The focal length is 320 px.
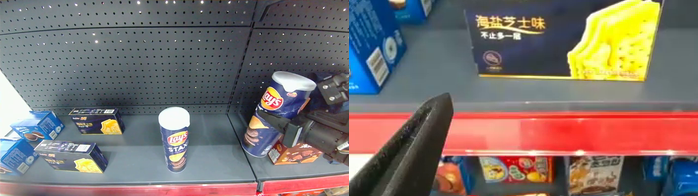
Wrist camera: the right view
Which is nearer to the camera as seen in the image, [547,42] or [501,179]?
[547,42]

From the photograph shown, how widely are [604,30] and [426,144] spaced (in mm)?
212

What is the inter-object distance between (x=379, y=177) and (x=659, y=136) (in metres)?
0.257

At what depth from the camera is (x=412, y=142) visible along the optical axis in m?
0.105

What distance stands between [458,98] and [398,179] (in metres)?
0.228

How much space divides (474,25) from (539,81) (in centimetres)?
8.1

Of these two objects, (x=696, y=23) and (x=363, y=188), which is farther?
(x=696, y=23)

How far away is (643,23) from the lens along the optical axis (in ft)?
0.882

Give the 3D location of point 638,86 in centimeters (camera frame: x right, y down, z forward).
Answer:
(11.2, -1.1, 31.1)

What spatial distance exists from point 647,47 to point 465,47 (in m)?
0.196

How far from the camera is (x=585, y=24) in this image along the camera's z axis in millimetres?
278

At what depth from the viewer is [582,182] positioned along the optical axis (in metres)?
0.601

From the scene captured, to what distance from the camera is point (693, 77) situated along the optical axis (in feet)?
1.034

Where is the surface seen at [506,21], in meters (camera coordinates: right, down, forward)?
(-0.014, -0.066, 0.289)

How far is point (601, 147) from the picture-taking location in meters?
0.300

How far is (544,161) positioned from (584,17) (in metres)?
0.438

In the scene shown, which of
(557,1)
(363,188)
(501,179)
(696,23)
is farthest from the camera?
(501,179)

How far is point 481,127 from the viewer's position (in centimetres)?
30.3

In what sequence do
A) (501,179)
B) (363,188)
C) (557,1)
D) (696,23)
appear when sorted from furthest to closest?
1. (501,179)
2. (696,23)
3. (557,1)
4. (363,188)

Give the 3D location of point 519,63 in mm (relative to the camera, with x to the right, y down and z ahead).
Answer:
(-3, -33, 321)

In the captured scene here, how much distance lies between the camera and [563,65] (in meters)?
0.315

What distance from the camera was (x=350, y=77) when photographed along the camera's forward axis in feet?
1.028
